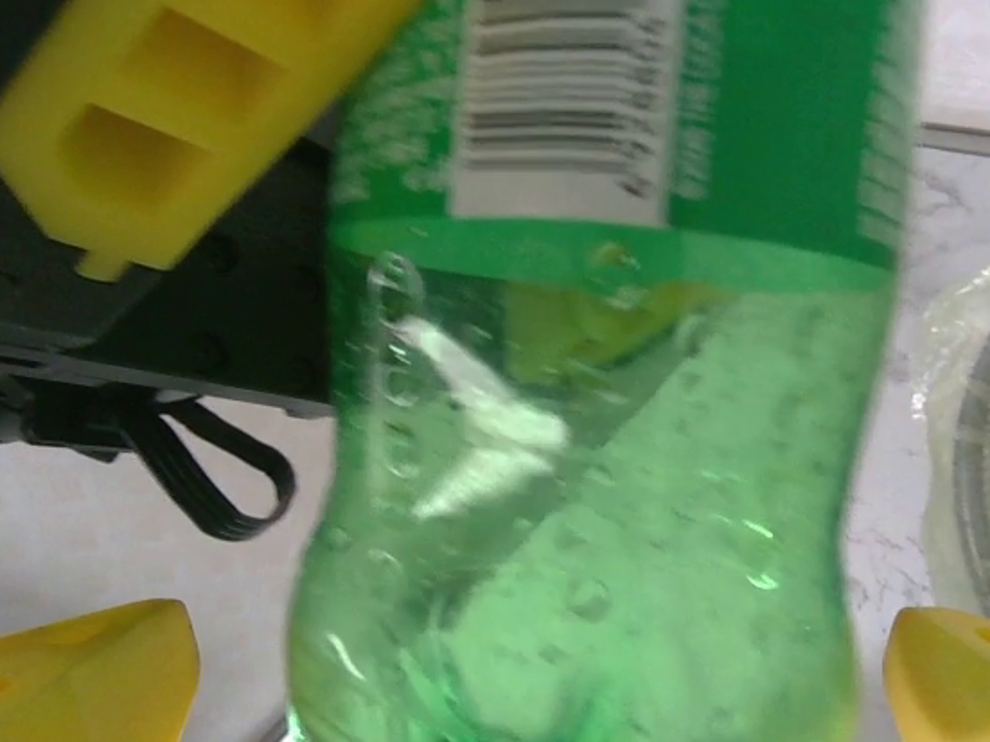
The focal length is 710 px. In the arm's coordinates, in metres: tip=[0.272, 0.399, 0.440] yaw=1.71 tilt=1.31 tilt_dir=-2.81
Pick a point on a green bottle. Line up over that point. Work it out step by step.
Green bottle: at (592, 523)
Going straight down, the gripper lands at: (541, 639)
Gap right in the image ≈ 0.022 m
Gap up in the image ≈ -0.003 m
Image right, in the arm's axes = (cos(yaw), sin(yaw)) = (cos(1.71), sin(1.71)) = (-0.139, 0.990)
Image up, in the arm's axes = (-sin(yaw), cos(yaw)) = (-0.990, -0.139)
Move = gap right · image right + gap up · image up = 0.022 · (-0.139, 0.990) + (-0.003) · (-0.990, -0.139) = (0.000, 0.022) m
New position = tip + move = (0.272, 0.399) + (0.000, 0.022) = (0.272, 0.421) m
Distance to move = √(0.000² + 0.022²) = 0.022 m
Lined up before moving (within 0.02 m)? 0.022 ≥ 0.02, so no
